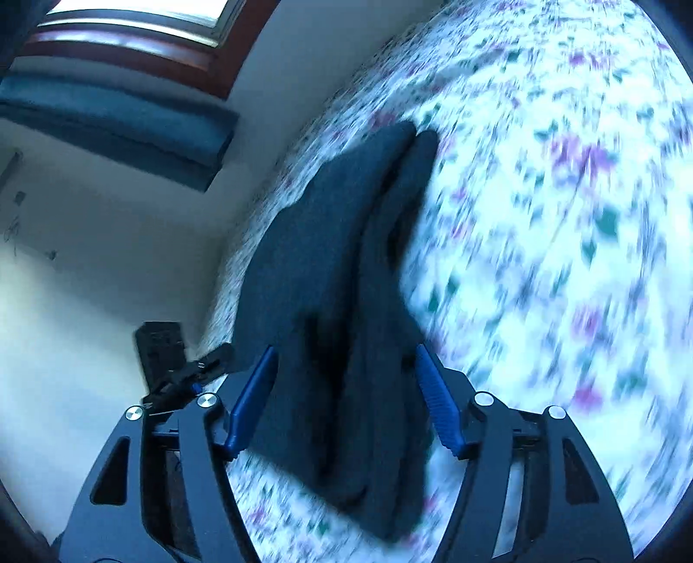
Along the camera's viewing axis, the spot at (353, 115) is 32 centimetres out.
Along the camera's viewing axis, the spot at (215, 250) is 113 centimetres out.
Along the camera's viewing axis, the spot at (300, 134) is 55 centimetres out.
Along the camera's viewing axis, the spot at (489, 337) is 10 centimetres out.
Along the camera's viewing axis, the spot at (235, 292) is 54 centimetres out.
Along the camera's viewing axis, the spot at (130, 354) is 89 centimetres out.
